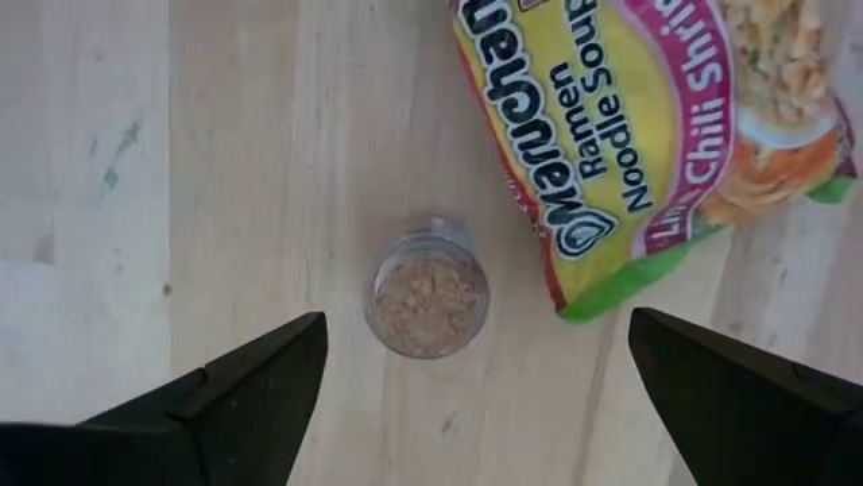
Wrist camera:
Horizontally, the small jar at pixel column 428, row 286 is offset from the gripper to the left.
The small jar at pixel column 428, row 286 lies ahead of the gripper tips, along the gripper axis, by 1.8 centimetres.
